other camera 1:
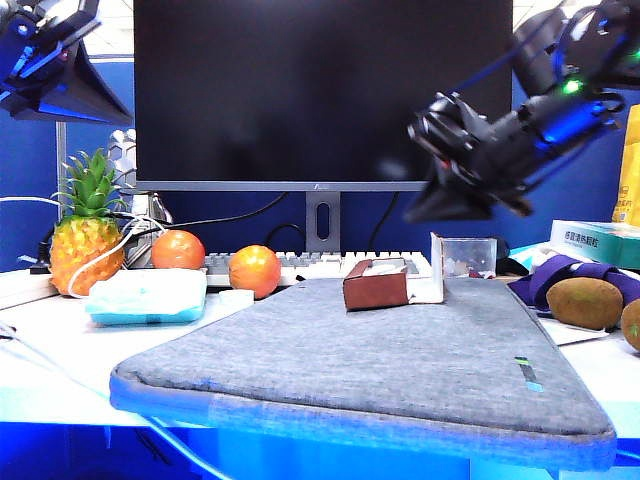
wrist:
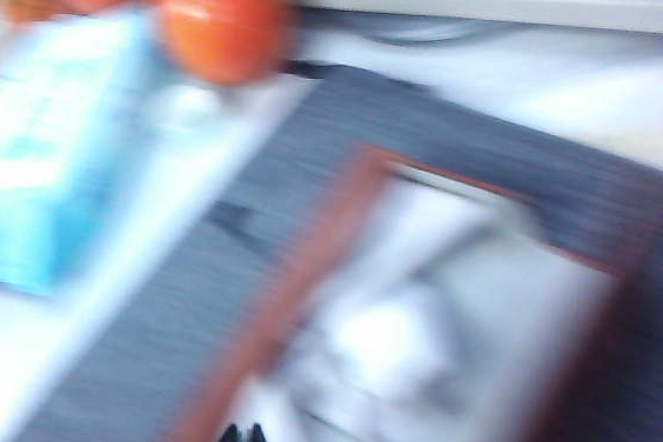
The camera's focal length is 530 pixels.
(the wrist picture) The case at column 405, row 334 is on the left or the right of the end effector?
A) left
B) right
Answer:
B)
